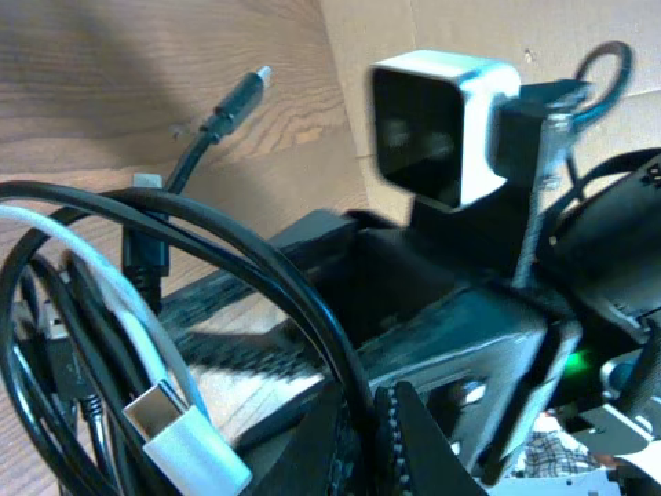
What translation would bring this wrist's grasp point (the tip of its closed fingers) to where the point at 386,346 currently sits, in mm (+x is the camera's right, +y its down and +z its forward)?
(7, -9, 17)

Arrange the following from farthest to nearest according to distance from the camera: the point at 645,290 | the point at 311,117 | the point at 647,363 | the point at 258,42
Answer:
the point at 311,117 > the point at 258,42 > the point at 647,363 > the point at 645,290

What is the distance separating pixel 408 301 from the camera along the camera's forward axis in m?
0.147

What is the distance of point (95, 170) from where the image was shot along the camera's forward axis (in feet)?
1.213

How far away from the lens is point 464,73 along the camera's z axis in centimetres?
11.8

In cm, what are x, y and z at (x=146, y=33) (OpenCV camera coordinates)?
(-17.5, -20.5, 44.2)

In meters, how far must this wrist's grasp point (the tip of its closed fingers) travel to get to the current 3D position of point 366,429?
0.009

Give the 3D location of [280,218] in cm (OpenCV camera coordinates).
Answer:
(-6.7, -4.1, 62.4)

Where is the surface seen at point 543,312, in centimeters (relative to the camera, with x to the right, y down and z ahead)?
(6.5, 2.0, 13.2)

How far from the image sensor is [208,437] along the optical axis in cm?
9.7

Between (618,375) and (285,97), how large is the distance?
0.606 meters

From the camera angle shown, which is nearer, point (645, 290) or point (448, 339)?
point (448, 339)

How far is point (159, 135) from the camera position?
17.22 inches

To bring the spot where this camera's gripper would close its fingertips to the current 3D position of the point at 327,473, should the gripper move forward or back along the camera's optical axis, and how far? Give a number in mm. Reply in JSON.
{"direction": "back", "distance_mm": 35}

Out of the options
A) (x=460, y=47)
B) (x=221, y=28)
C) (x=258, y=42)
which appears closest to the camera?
(x=221, y=28)

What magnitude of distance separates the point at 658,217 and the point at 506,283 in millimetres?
71

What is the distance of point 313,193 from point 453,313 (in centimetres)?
62.5

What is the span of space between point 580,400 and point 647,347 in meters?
0.041

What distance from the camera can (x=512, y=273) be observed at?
145 mm

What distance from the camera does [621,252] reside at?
6.59 inches

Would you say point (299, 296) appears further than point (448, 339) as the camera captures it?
No

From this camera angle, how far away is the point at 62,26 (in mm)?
361

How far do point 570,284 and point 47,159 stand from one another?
0.348 meters

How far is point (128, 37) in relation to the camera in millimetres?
420

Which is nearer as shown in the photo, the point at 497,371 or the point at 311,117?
the point at 497,371

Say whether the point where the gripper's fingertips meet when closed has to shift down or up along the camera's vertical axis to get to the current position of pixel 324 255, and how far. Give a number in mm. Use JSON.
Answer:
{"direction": "up", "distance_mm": 31}

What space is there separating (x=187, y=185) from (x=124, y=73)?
0.113m
